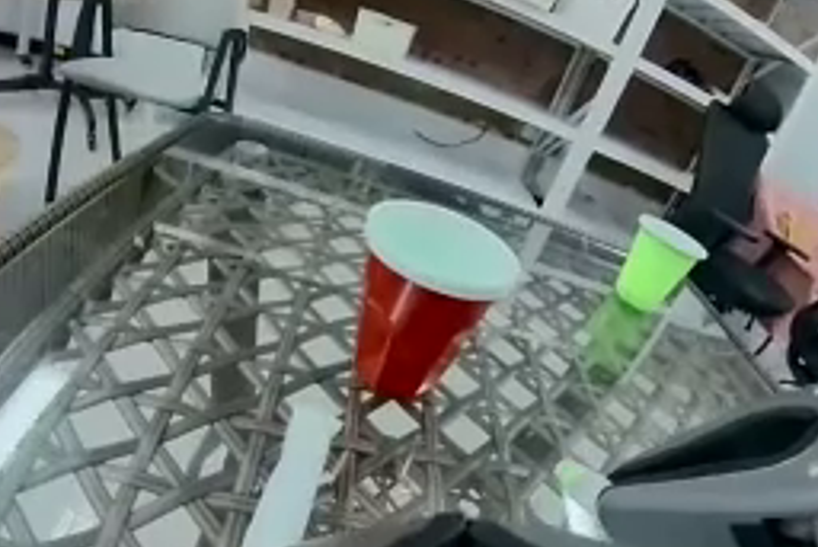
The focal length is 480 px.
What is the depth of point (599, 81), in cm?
255.1
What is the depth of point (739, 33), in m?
2.19
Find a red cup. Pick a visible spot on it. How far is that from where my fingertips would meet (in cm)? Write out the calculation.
Where the fingertips would meet: pixel (490, 506), depth ≈ 11.0 cm
Red cup: pixel (423, 305), depth ≈ 20.6 cm
Forward = object depth - fingertip depth = 20.6 - 11.0 = 9.6 cm
Right of the fingertips ≈ -2.2 cm
Down from the fingertips ≈ -4.4 cm
Total distance = √(forward² + right² + down²) = √(9.6² + (-2.2)² + (-4.4)²) = 10.8 cm
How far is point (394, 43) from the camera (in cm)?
198.7
